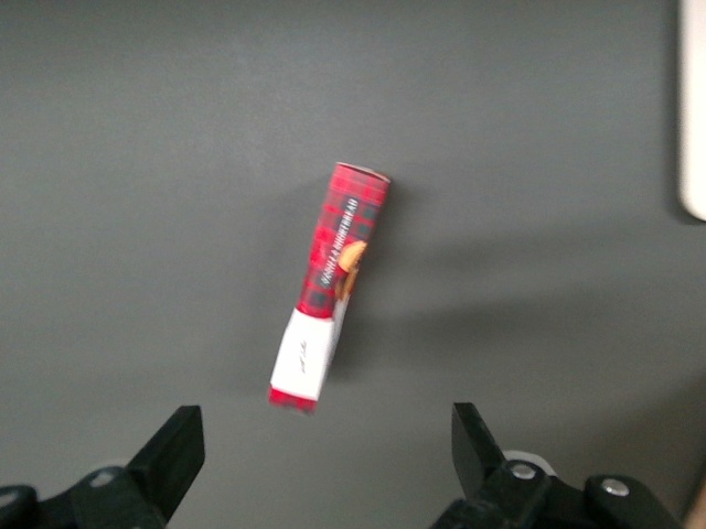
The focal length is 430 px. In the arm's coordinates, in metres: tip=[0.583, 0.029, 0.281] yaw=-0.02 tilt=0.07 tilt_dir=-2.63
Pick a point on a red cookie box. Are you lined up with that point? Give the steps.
Red cookie box: pixel (338, 265)
Going straight down, the gripper lands at: (358, 267)
Gap right in the picture: about -0.010 m
Gap up in the picture: about 0.022 m
Picture right, in the arm's axes = (cos(yaw), sin(yaw)) = (cos(-0.02), sin(-0.02)) = (1.000, -0.020)
Picture up, in the arm's axes = (-sin(yaw), cos(yaw)) = (0.020, 1.000)
Move = gap right * picture right + gap up * picture up = -0.010 * (1.000, -0.020) + 0.022 * (0.020, 1.000) = (-0.010, 0.022) m
Goal = tip + move = (0.583, 0.029) + (-0.010, 0.022) = (0.573, 0.051) m
Length of the move = sqrt((-0.010)^2 + 0.022^2) = 0.024 m
Lined up (within 0.02 m)? 0.024 >= 0.02, so no
